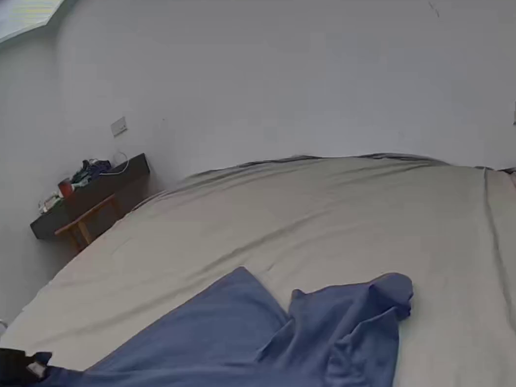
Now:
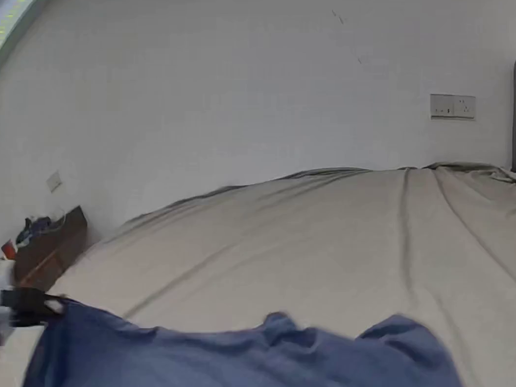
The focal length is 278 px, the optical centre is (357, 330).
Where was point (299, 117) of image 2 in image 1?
[386, 100]
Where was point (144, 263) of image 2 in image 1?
[221, 217]
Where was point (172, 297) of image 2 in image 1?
[262, 254]
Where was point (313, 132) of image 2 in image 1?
[397, 118]
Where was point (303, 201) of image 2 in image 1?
[387, 184]
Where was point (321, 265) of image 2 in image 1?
[419, 249]
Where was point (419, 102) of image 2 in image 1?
[503, 107]
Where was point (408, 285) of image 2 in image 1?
[501, 283]
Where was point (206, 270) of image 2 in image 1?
[297, 233]
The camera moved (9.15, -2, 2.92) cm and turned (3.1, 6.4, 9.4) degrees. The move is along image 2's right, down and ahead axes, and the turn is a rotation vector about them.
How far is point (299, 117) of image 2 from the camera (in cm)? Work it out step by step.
Same point in image 1: (386, 100)
Lens distortion: too large to triangulate
Estimated depth ≈ 84.9 cm
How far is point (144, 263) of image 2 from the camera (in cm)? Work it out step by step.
Same point in image 1: (221, 217)
Lens distortion: too large to triangulate
Estimated depth ≈ 59.1 cm
